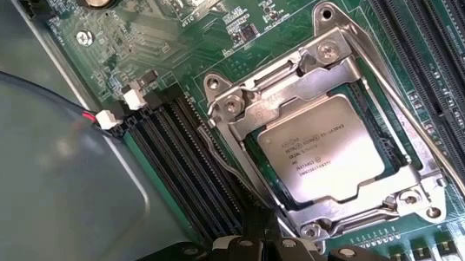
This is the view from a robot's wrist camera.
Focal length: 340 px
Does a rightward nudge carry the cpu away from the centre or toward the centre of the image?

away from the centre

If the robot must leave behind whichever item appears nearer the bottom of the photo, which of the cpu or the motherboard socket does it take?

the motherboard socket

